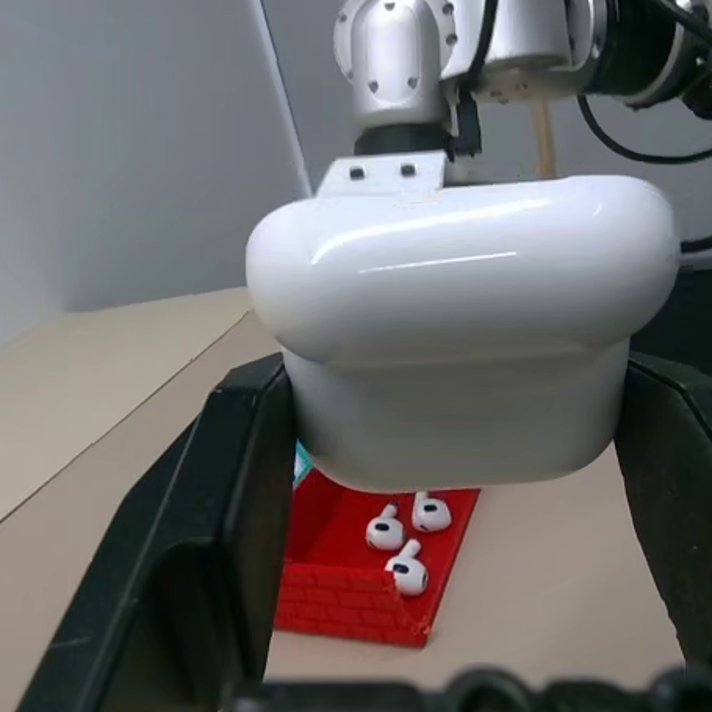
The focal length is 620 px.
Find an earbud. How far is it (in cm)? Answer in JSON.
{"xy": [409, 570], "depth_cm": 23.4}
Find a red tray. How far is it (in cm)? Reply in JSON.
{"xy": [338, 590], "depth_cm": 21.8}
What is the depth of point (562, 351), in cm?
7.6
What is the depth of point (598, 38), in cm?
28.4
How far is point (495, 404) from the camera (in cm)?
8.6
